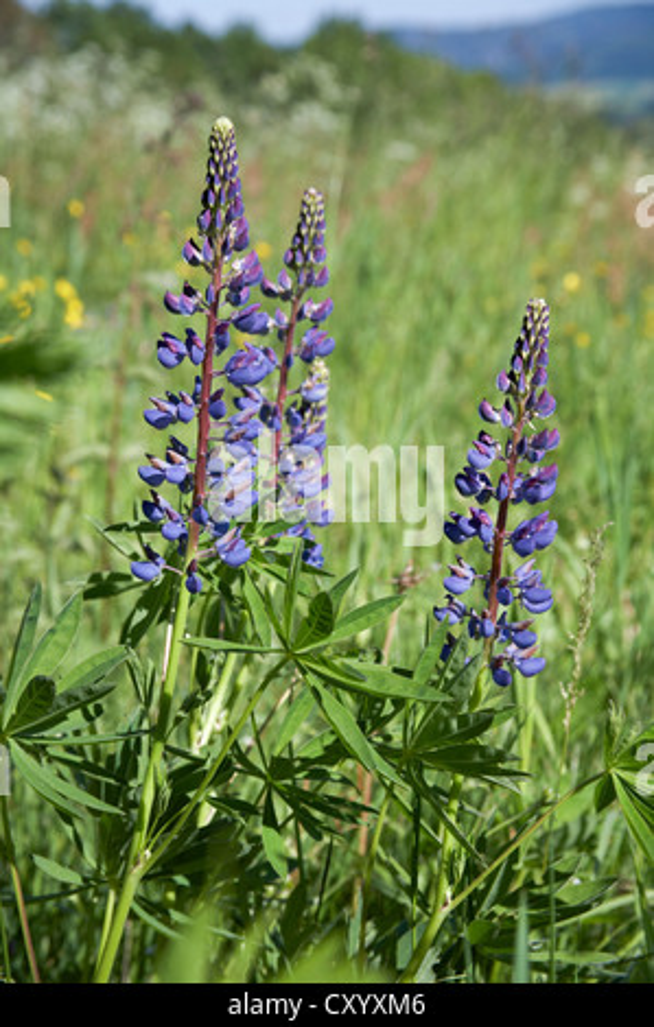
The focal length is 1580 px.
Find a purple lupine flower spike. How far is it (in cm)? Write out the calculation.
Position in the image: (202, 355)
Edges: (189, 586), (232, 127)
Size in pixels = sqrt((232 - 189)**2 + (586 - 127)**2) = 461 px
True size ~ 30.6 cm
Depth = focal length * true size / size in pixels = 1580 * 30.6 / 461 = 104.9 cm
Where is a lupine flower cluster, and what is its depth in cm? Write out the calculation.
Position in the image: (241, 385)
Edges: (197, 591), (232, 127)
Size in pixels = sqrt((232 - 197)**2 + (591 - 127)**2) = 465 px
True size ~ 31.2 cm
Depth = focal length * true size / size in pixels = 1580 * 31.2 / 465 = 106.0 cm
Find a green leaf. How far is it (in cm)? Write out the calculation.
Position in the image: (370, 680)
Edges: (300, 660), (442, 700)
Size in pixels = sqrt((442 - 300)**2 + (700 - 660)**2) = 148 px
True size ~ 9.0 cm
Depth = focal length * true size / size in pixels = 1580 * 9.0 / 148 = 96.1 cm
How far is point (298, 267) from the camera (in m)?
1.155
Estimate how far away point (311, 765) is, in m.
1.068
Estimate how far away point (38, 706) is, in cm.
98.4
